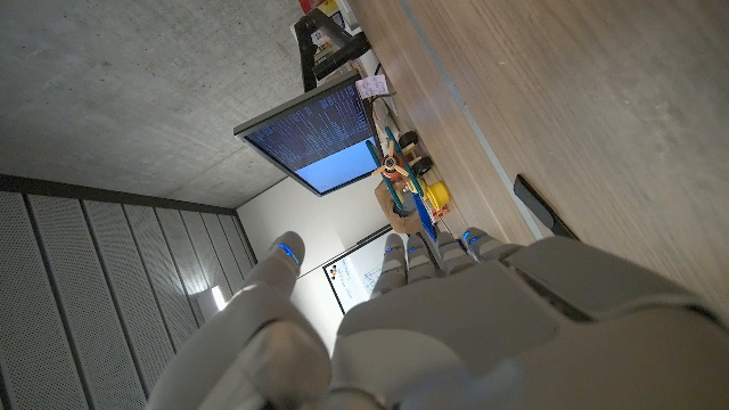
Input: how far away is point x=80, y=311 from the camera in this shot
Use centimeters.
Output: 110.1cm.
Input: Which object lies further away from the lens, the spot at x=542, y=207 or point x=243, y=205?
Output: Point x=243, y=205.
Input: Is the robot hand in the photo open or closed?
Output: The robot hand is open, with its thumb held apart from its fingers.
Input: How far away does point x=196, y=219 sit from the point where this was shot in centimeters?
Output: 198.9cm.
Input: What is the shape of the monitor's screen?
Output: A flat rectangle
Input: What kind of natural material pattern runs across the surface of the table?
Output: Woodgrain
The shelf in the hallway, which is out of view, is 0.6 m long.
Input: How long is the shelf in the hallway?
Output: The shelf in the hallway is 0.6 m long.
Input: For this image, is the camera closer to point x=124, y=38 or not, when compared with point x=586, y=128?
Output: No.
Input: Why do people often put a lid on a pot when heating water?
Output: A lid traps heat, so the water boils sooner.
